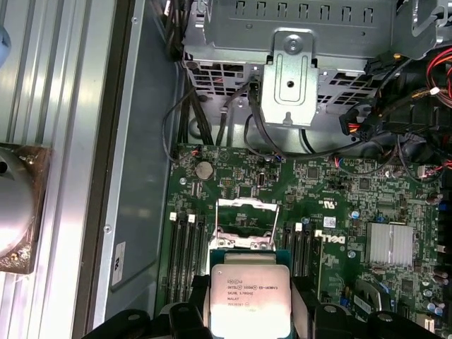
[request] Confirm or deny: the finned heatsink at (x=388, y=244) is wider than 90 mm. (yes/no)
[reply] no
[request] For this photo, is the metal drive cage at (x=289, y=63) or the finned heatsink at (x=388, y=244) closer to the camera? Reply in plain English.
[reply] Looking at the metal drive cage at (x=289, y=63) and the finned heatsink at (x=388, y=244), the camera sits closer to the metal drive cage.
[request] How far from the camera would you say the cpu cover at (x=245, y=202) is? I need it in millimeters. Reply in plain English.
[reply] The estimated depth of the cpu cover at (x=245, y=202) from the camera is 317 mm.
